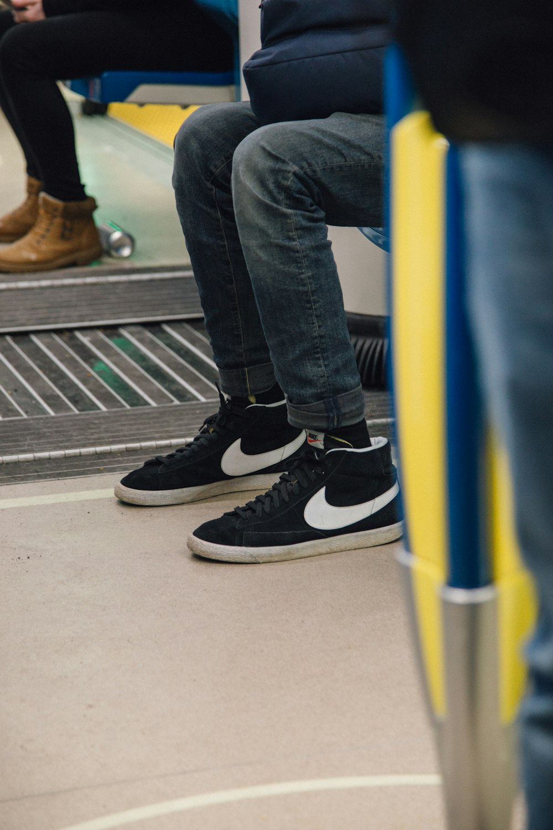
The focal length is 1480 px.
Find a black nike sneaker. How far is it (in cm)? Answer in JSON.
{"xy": [312, 508], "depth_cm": 197.9}
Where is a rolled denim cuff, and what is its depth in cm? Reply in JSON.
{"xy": [328, 411], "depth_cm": 196.7}
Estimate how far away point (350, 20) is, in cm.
190.4
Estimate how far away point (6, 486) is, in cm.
220.8
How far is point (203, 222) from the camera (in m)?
2.12
